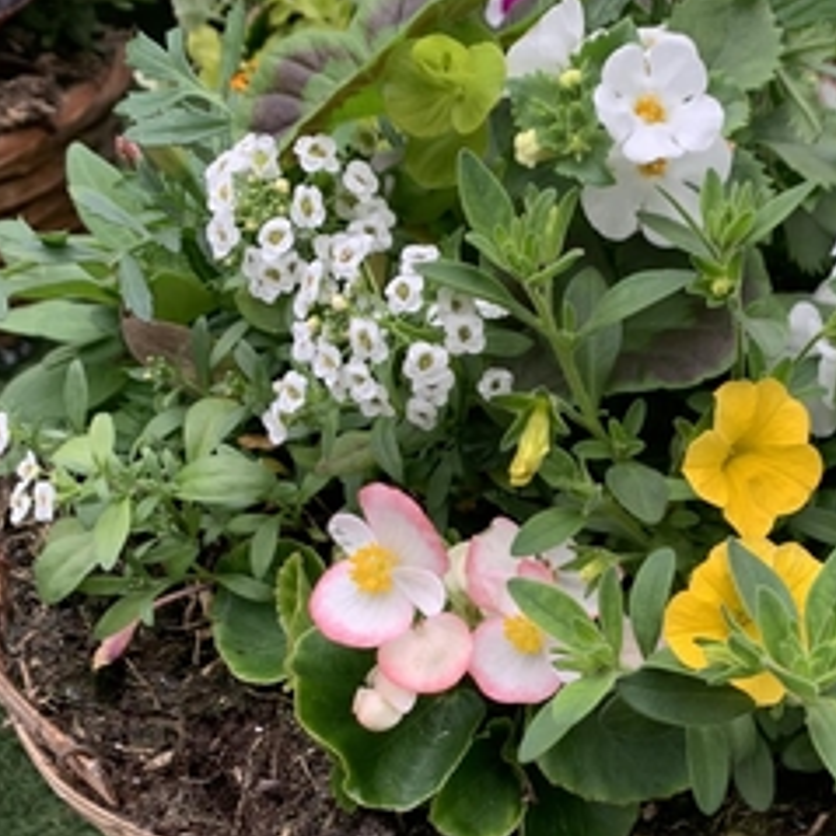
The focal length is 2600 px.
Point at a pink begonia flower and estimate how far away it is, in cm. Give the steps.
Location: (379, 571)
Opposite edges: (351, 645), (411, 501)
Span in pixels = √((411 - 351)² + (645 - 501)²) = 156 px
Physical span ≈ 4.7 cm
Depth = focal length · physical span / span in pixels = 2600 · 4.7 / 156 = 78.3 cm
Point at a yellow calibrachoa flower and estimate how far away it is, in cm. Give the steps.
Location: (729, 610)
Opposite edges: (687, 666), (788, 547)
Span in pixels = √((788 - 687)² + (666 - 547)²) = 156 px
Physical span ≈ 4.4 cm
Depth = focal length · physical span / span in pixels = 2600 · 4.4 / 156 = 73.3 cm
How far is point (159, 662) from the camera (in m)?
0.873
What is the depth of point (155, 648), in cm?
87.6
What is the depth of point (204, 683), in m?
0.867
